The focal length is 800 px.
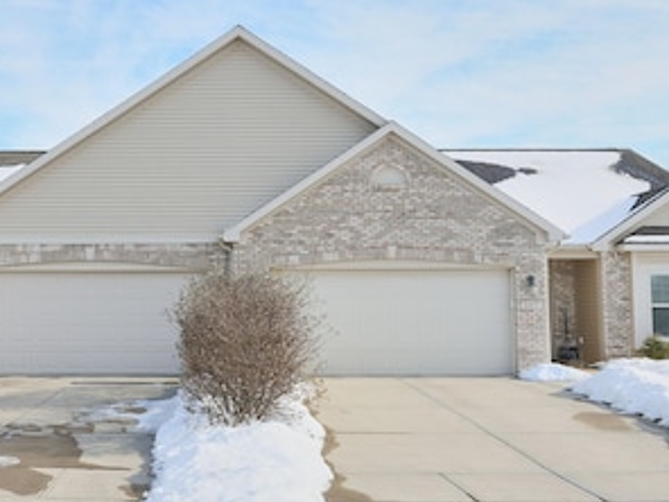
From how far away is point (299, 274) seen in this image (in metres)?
15.7

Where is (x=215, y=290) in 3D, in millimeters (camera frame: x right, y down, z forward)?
(-1511, 503, 9964)

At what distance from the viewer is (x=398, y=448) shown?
938 cm

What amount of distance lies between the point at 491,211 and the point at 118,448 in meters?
9.53

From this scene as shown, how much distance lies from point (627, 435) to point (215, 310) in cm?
541

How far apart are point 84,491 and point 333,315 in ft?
29.2

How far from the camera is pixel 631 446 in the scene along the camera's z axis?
9924 mm

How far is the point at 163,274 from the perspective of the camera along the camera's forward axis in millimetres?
15947

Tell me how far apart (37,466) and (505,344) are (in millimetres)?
10333

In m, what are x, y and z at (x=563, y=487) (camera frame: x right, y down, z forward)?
(2.14, 2.24, 7.95)

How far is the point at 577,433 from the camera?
1063 centimetres

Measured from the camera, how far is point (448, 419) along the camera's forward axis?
11.3 m

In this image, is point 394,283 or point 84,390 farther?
point 394,283

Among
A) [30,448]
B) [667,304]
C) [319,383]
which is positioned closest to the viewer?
[30,448]

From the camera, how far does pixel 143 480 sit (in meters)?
7.47

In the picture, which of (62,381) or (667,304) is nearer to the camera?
(62,381)

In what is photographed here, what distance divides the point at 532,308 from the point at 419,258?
239 centimetres

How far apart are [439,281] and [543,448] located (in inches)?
258

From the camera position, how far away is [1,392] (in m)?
13.2

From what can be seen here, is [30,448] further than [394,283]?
No

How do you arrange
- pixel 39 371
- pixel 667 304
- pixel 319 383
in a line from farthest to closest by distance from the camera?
pixel 667 304 → pixel 39 371 → pixel 319 383

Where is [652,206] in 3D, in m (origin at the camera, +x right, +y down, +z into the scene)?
(6.83, -0.97, 18.31)

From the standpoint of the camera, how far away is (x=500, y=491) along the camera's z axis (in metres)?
7.68
